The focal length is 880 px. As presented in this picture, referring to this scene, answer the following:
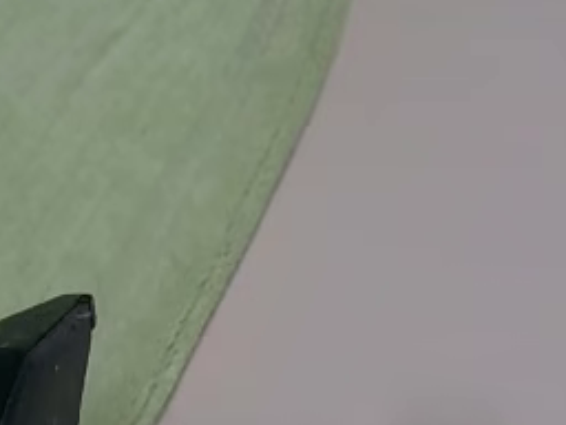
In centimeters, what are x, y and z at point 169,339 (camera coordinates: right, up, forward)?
(-2.7, -3.0, 20.7)

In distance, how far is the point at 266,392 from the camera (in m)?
0.20

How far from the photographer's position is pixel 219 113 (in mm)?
248

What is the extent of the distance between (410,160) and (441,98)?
2.5 centimetres

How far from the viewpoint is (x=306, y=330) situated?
0.21m

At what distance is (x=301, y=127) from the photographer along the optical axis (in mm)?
247

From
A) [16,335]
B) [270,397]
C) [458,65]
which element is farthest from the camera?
[458,65]

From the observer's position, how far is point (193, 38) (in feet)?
0.88

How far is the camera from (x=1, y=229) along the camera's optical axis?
0.23m

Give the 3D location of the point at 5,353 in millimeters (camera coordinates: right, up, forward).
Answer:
(-31, -16, 95)

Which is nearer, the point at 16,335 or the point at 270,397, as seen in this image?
the point at 16,335

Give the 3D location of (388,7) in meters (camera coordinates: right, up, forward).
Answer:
(0.033, 0.065, 0.281)

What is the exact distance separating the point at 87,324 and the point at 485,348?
4.59 inches

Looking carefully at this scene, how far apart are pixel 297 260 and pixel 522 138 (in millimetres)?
73

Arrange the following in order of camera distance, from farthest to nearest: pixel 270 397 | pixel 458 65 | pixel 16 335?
pixel 458 65 > pixel 270 397 > pixel 16 335

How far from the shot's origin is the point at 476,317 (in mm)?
210

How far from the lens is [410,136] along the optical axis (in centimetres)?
24.7

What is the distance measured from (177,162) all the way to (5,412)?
15.5 cm

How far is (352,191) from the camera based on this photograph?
0.24 m

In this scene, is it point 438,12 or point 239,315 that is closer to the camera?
point 239,315

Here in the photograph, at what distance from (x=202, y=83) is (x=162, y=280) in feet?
0.22

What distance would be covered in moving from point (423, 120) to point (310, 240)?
0.170ft
